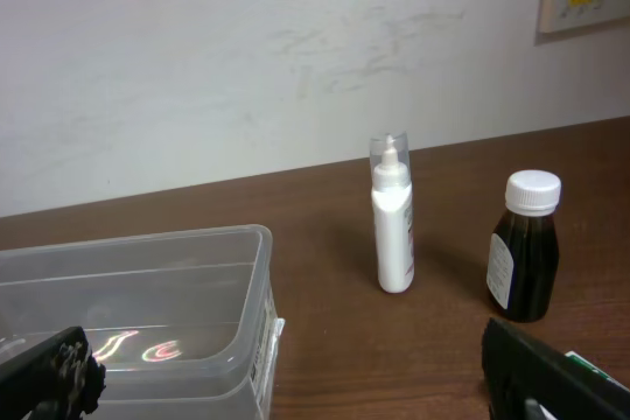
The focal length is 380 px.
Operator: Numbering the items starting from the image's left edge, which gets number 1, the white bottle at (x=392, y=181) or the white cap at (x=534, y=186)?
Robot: The white bottle.
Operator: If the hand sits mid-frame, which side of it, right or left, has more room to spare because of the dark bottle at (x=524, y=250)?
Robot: Left.
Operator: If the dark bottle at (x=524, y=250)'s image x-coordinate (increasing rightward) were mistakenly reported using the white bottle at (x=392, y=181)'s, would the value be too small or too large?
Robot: Too small.
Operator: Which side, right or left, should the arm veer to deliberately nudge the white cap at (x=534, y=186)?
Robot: Right.
